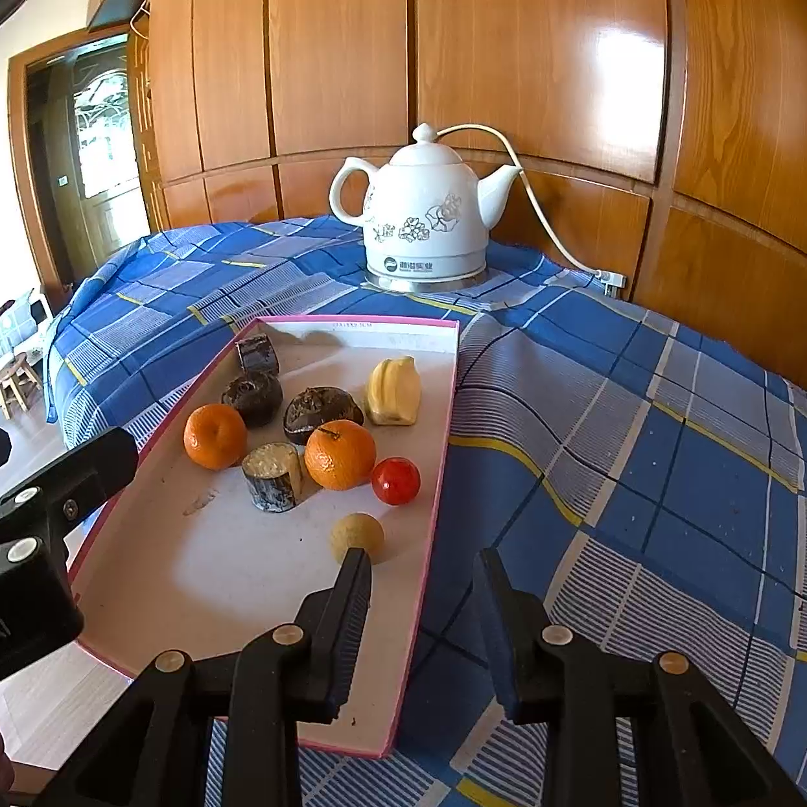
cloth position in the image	[657, 454]
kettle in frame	Yes
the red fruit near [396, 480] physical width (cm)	3
